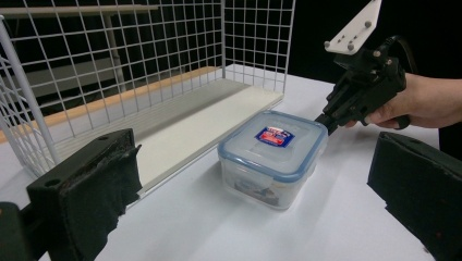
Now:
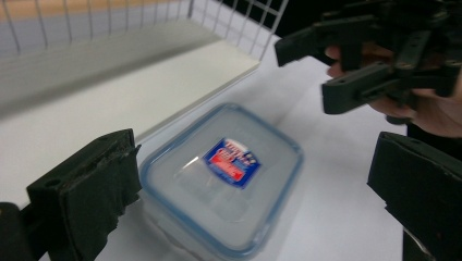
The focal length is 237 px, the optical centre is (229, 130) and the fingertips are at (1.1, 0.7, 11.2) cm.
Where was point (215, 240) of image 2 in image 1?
[272, 172]
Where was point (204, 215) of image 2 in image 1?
[262, 161]
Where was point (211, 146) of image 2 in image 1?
[259, 131]
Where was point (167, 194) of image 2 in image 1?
[237, 154]
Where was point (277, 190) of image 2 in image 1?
[310, 147]
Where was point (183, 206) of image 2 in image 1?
[248, 158]
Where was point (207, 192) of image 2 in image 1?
[262, 151]
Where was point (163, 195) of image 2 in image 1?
[235, 154]
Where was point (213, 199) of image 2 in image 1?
[266, 154]
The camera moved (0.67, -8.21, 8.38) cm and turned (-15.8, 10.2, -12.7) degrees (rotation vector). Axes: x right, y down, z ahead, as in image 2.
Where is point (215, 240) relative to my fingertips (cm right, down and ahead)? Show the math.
In image 1: (272, 172)
Lens distortion: small
With the camera's turn undone = (272, 172) rotated by (15.8, -10.2, 12.7) degrees = (226, 110)
Parallax in y = 110 - 240 = -130 px
Pixels from centre = 110 - 130 = -20 px
Depth = (focal length · move down - pixels from centre · move ahead) / parallax = (237 · (-8.21) - (-20) · 8.38) / (-130) = (-1945.77 - (-167.6)) / (-130) = -1778.17 / (-130) = 13.7 cm
Right of the camera ≈ -0.9 cm
Down from the camera ≈ 6.5 cm
From the fingertips = (right, down, depth) - fingertips = (-0.9, 6.5, 13.7) - (1.1, 0.7, 11.2) = (-2.0, 5.8, 2.5) cm
Between the fingers? no
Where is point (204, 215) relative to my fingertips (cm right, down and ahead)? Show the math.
In image 1: (262, 161)
Lens distortion: small
With the camera's turn undone = (262, 161) rotated by (15.8, -10.2, 12.7) degrees = (219, 97)
Parallax in y = 97 - 215 = -118 px
Pixels from centre = 97 - 130 = -33 px
Depth = (focal length · move down - pixels from centre · move ahead) / parallax = (237 · (-8.21) - (-33) · 8.38) / (-118) = (-1945.77 - (-276.54)) / (-118) = -1669.23 / (-118) = 14.1 cm
Right of the camera = (x - centre x) · depth / focal length = (204 - 229) · 14.1 / 237 = -1.5 cm
Down from the camera = (y - centre y) · depth / focal length = (215 - 130) · 14.1 / 237 = 5.1 cm
From the fingertips = (right, down, depth) - fingertips = (-1.5, 5.1, 14.1) - (1.1, 0.7, 11.2) = (-2.6, 4.4, 2.9) cm
Between the fingers? no
